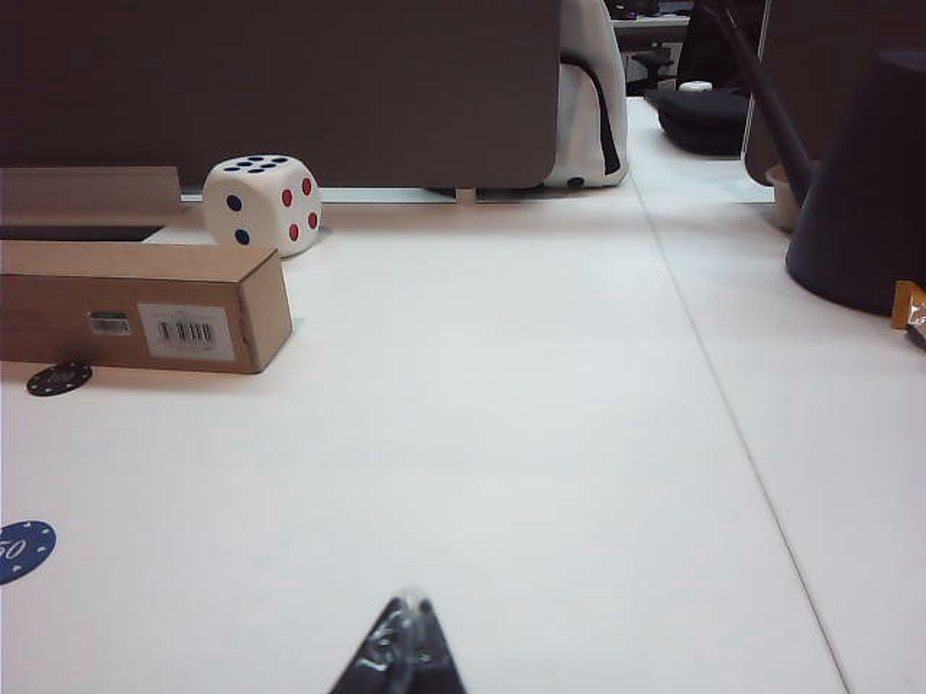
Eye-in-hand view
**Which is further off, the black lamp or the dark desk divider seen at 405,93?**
The dark desk divider.

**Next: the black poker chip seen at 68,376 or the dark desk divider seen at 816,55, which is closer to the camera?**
The black poker chip.

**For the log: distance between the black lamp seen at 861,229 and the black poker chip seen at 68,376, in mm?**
Approx. 568 millimetres.

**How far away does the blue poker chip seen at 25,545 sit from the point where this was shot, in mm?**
Approx. 309 millimetres.

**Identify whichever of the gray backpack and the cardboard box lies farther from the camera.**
The gray backpack.

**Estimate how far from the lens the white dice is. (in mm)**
Approx. 588 millimetres.

